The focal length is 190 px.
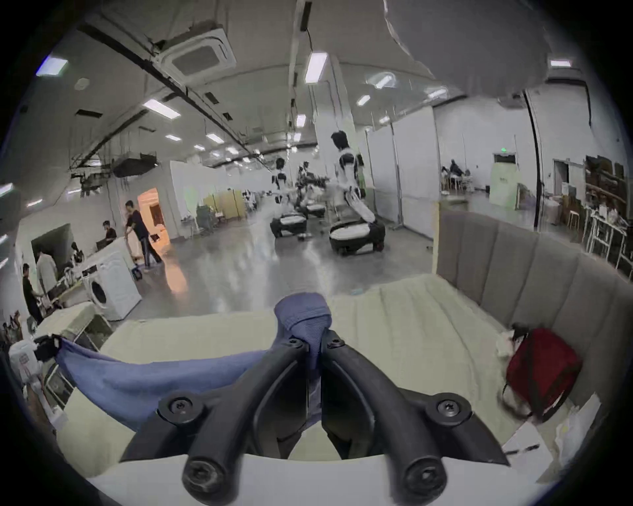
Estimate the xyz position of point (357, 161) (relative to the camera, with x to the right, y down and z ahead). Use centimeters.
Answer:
(47.3, -107.3, 197.8)

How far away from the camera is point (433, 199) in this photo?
6.783ft

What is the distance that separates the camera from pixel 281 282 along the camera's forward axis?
2093mm

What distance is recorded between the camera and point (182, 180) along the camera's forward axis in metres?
5.550

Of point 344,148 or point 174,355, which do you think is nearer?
point 174,355

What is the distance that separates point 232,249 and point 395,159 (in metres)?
3.561

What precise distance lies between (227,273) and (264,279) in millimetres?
754

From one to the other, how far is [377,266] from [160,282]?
3609mm

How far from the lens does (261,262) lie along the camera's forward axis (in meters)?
2.758

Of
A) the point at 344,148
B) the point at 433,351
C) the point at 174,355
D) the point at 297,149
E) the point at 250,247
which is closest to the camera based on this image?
the point at 433,351

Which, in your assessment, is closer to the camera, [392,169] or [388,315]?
[388,315]

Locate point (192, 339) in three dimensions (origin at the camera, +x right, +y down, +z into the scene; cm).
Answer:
(-55.3, 38.4, 65.7)

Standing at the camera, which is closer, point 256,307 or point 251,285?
point 256,307

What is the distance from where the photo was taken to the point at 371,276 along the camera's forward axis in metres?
1.849

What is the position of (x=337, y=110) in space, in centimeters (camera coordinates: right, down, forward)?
(62.6, -436.1, 459.7)

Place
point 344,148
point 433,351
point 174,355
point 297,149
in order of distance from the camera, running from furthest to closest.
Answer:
point 297,149 → point 344,148 → point 174,355 → point 433,351

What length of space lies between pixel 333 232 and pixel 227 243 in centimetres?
303.3

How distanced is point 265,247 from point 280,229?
46.1 centimetres

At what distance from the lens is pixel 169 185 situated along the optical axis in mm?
5071

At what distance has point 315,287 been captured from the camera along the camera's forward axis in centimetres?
188.4

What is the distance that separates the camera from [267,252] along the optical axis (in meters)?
3.095

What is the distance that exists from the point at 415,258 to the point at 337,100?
535.7 cm

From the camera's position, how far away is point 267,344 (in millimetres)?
619
